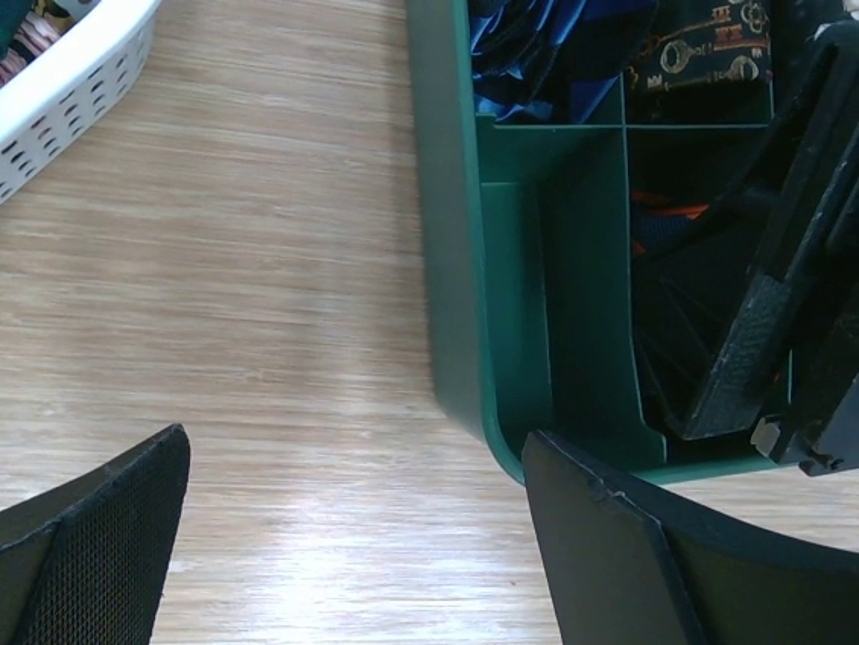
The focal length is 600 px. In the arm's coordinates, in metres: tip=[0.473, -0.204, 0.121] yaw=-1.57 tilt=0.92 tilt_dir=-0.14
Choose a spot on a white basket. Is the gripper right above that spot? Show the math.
White basket: pixel (19, 130)
Spot straight below the gripper: (316, 418)
Offset right in the image ~ -0.086 m
Offset up in the image ~ 0.080 m
Image right, in the arm's axes = (cos(yaw), sin(yaw)) = (cos(-1.57), sin(-1.57)) = (0.001, -1.000)
Image up, in the arm's axes = (-sin(yaw), cos(yaw)) = (1.000, 0.001)
Move = offset right * image right + offset up * image up = -0.086 * (0.001, -1.000) + 0.080 * (1.000, 0.001) = (0.080, 0.086) m
Goal = tip + move = (0.473, -0.204) + (0.080, 0.086) = (0.553, -0.118) m
Length of the move = sqrt(0.080**2 + 0.086**2) = 0.117 m
Lined up (within 0.02 m)? 0.117 >= 0.02, so no
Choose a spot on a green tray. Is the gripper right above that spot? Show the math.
Green tray: pixel (526, 204)
Spot straight below the gripper: (316, 418)
Offset right in the image ~ 0.091 m
Offset up in the image ~ 0.094 m
Image right, in the arm's axes = (cos(yaw), sin(yaw)) = (cos(-1.57), sin(-1.57)) = (0.001, -1.000)
Image up, in the arm's axes = (-sin(yaw), cos(yaw)) = (1.000, 0.001)
Move = offset right * image right + offset up * image up = 0.091 * (0.001, -1.000) + 0.094 * (1.000, 0.001) = (0.094, -0.091) m
Goal = tip + move = (0.473, -0.204) + (0.094, -0.091) = (0.567, -0.295) m
Length of the move = sqrt(0.094**2 + (-0.091)**2) = 0.131 m
Lined up (within 0.02 m)? 0.131 >= 0.02, so no
